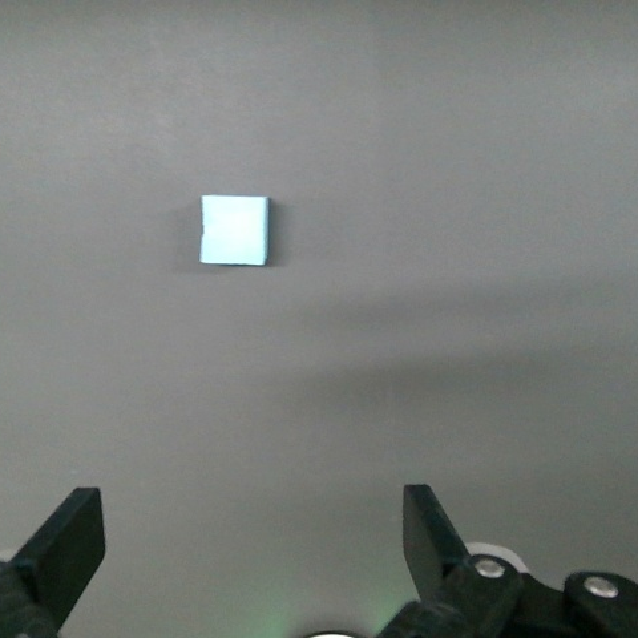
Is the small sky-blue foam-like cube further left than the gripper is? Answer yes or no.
Yes
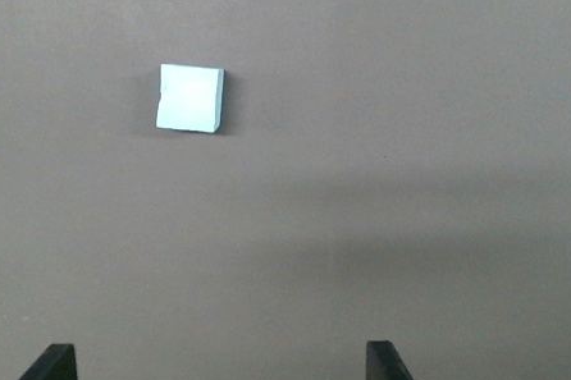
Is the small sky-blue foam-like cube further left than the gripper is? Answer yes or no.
Yes
